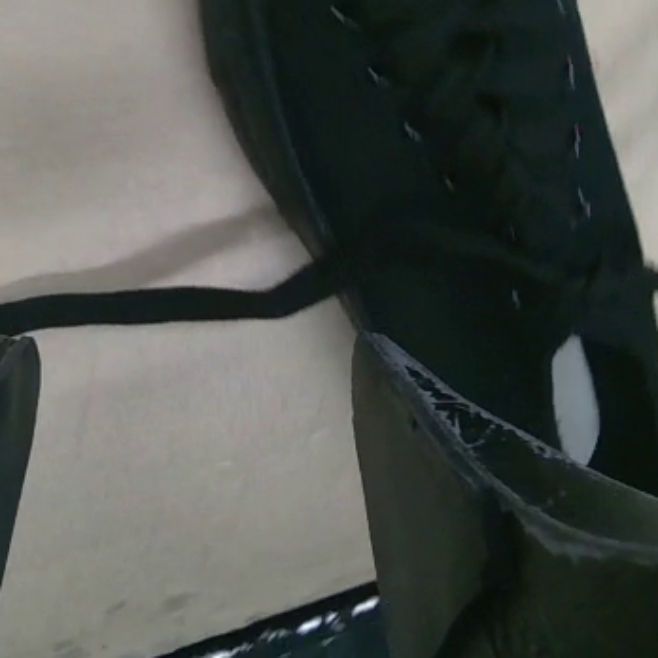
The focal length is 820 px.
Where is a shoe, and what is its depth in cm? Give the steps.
Position in the image: (403, 76)
Edges: (260, 177), (595, 87)
Size in pixels = sqrt((595 - 260)^2 + (177 - 87)^2) = 347 px
Real size ≈ 8.4 cm
Distance from the camera = focal length * real size / size in pixels = 820 * 8.4 / 347 = 19.9 cm
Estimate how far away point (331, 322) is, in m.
0.245
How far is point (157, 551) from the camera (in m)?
0.246
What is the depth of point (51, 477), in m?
0.228
